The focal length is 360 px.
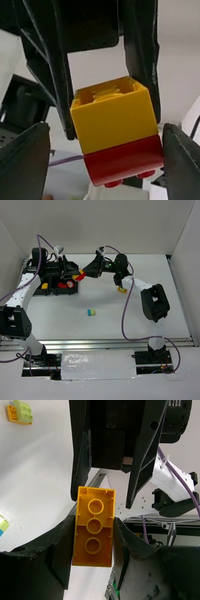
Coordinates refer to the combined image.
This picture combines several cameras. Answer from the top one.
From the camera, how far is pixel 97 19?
0.716 feet

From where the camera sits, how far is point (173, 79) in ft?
2.810

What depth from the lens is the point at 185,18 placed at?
0.713 meters

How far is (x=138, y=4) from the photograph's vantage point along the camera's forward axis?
173 mm

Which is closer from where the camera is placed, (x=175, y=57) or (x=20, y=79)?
(x=20, y=79)

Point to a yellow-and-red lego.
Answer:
(115,128)

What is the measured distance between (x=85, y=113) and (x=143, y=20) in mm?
61

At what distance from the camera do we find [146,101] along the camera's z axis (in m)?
0.139

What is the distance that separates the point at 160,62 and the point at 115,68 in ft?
0.351

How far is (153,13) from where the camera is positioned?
17.3cm

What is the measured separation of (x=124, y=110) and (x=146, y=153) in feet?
0.063

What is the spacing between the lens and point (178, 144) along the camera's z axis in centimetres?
11.4

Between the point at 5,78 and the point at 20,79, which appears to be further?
the point at 20,79

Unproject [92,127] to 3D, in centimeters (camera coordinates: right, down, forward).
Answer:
(-0.3, 1.1, 14.0)

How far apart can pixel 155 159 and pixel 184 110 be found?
818 millimetres

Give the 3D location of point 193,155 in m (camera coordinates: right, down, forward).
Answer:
(0.027, 0.016, 0.103)

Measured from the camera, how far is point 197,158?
0.330ft

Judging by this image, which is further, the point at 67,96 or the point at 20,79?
the point at 20,79
